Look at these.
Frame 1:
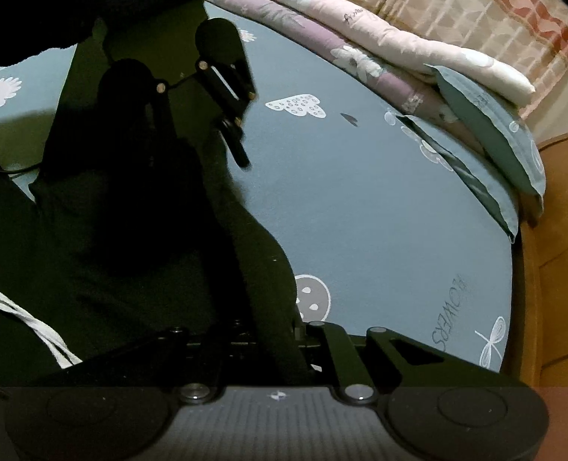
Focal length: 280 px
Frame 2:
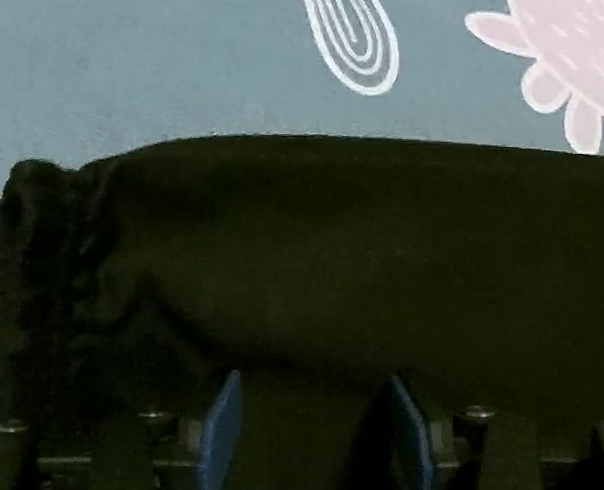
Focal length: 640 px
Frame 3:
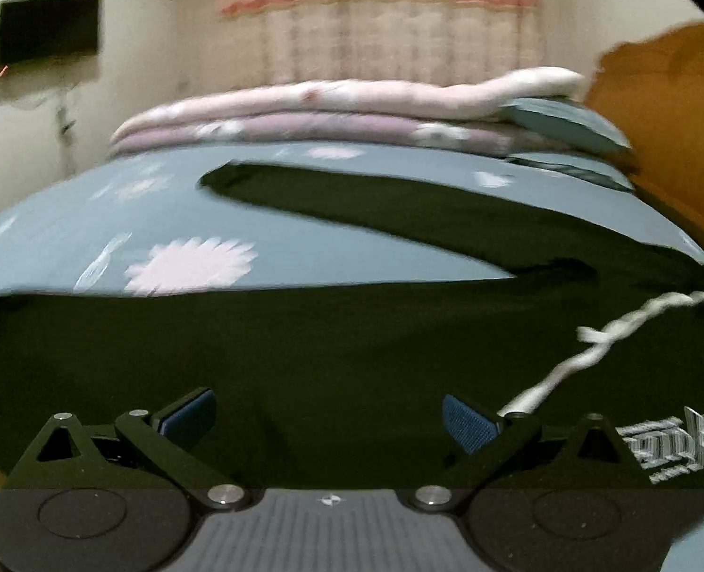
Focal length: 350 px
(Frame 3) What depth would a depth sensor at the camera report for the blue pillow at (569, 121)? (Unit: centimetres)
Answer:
83 cm
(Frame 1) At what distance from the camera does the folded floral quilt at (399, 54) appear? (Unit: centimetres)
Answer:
58 cm
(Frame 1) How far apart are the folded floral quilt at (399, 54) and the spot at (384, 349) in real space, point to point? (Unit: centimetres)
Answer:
76 cm
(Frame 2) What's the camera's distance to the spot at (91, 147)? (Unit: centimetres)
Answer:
17 cm
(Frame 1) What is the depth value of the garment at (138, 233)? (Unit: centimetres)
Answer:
22 cm
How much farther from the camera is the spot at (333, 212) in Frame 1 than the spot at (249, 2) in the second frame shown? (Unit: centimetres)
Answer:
12 cm
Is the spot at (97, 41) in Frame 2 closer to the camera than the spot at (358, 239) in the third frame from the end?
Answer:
yes
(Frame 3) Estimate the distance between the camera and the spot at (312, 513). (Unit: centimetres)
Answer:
5 cm
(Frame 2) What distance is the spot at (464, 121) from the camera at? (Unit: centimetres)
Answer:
21 cm
